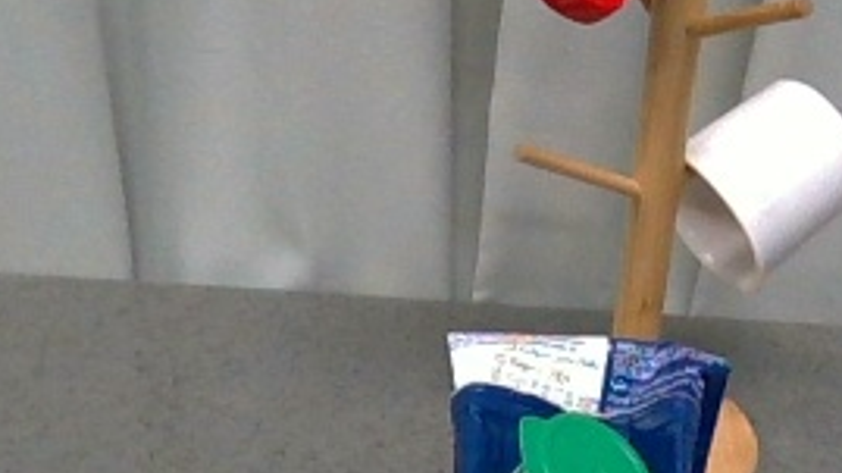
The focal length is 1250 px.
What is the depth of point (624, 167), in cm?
65.6
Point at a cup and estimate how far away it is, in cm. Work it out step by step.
Location: (774, 164)
Edges: (687, 246), (835, 110)
Span in the image = sqrt((835 - 687)**2 + (246 - 110)**2) = 201 px
Real span ~ 9.0 cm
Distance from the camera = focal length * real span / span in the image = 1250 * 9.0 / 201 = 56.0 cm
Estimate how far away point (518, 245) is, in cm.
69.9
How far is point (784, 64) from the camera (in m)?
0.631
